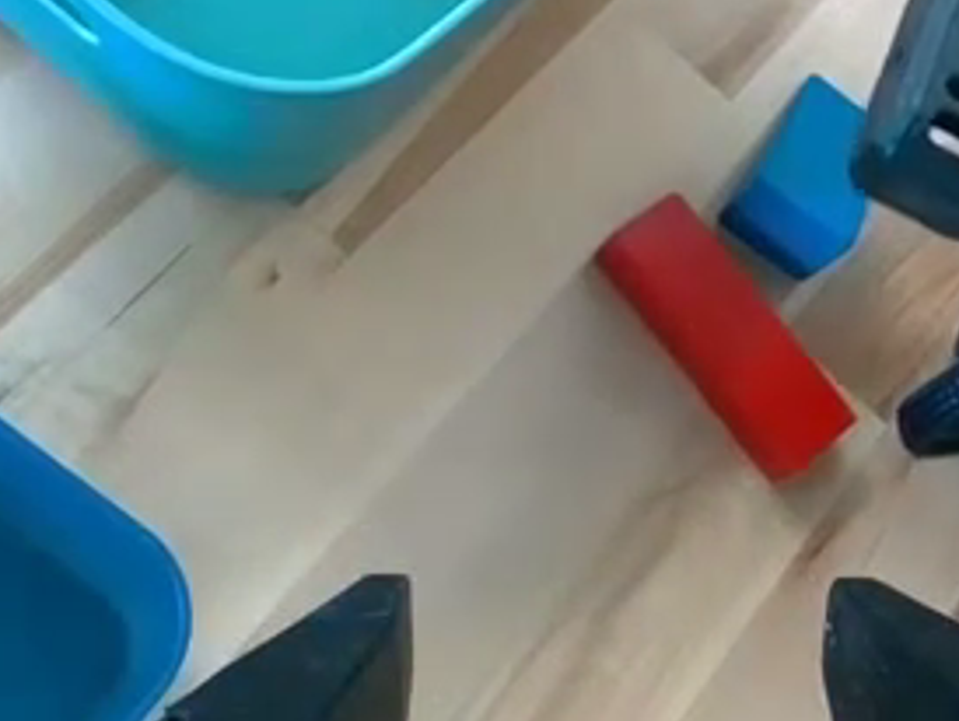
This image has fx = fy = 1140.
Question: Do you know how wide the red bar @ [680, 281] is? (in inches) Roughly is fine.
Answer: Somewhere near 1 in.

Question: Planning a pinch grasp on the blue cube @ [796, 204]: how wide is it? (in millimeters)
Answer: I'd put it at 31 mm.

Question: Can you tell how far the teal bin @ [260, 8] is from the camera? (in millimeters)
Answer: That's 285 mm.

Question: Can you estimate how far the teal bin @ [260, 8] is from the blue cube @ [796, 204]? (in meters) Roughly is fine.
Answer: Best guess: 0.14 m.

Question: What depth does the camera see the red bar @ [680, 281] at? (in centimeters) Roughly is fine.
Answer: 28 cm.

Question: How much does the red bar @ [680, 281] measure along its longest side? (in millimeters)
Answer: Approximately 73 mm.

